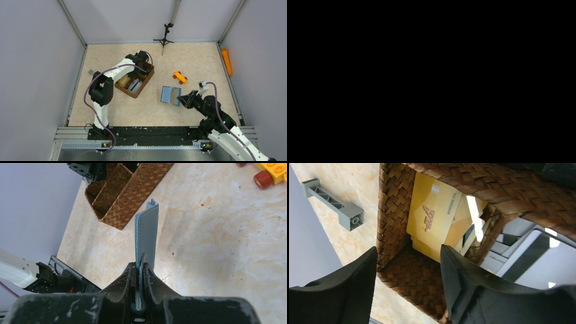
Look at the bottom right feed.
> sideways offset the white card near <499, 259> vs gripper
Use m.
0.089 m to the right.
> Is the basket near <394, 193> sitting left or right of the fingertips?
Left.
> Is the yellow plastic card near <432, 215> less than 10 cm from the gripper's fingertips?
Yes.
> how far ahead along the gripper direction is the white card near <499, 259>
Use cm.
1.1 cm.
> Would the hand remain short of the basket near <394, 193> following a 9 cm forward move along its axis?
No.
